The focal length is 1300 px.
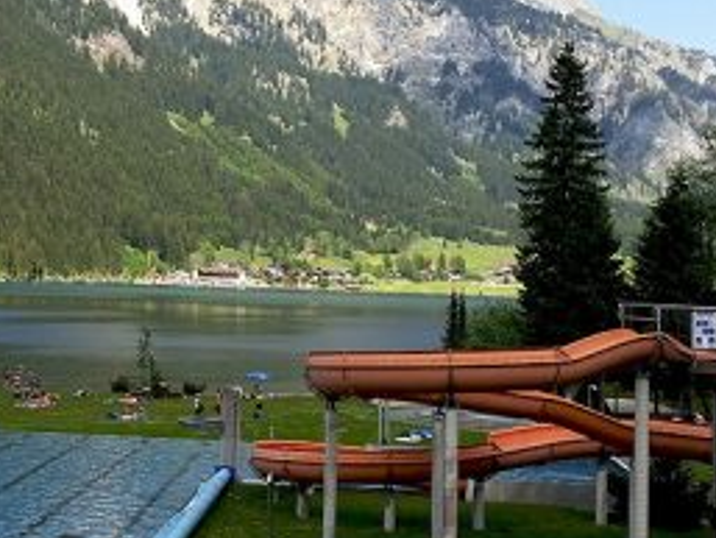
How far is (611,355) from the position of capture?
98.7ft

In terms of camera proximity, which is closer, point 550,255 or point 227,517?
point 227,517

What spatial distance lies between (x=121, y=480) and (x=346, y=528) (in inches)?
405

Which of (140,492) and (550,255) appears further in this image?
(550,255)

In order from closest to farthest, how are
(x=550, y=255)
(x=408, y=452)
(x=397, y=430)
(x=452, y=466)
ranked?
(x=452, y=466), (x=408, y=452), (x=397, y=430), (x=550, y=255)

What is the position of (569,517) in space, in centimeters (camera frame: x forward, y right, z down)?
(4044, 627, 742)

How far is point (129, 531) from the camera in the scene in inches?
1357

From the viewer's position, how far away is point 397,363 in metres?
29.9

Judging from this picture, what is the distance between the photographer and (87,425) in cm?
5855

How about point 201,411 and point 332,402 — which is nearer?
point 332,402

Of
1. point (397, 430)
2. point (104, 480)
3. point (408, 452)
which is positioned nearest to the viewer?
point (408, 452)

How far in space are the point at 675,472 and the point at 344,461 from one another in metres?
10.6

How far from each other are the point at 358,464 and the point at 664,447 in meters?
8.77

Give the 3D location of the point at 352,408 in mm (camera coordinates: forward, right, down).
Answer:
(70156, -371, 7417)

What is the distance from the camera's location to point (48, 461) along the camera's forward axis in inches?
1859

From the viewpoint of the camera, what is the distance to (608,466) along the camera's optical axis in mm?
41935

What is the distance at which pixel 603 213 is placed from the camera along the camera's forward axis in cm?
7095

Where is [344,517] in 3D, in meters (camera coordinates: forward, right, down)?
(38.63, -0.46, 7.25)

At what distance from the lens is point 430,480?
121 ft

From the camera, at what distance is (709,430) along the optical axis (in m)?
38.0

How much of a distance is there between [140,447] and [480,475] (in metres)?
19.3

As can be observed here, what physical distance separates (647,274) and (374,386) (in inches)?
1807

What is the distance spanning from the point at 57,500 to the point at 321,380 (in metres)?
12.6
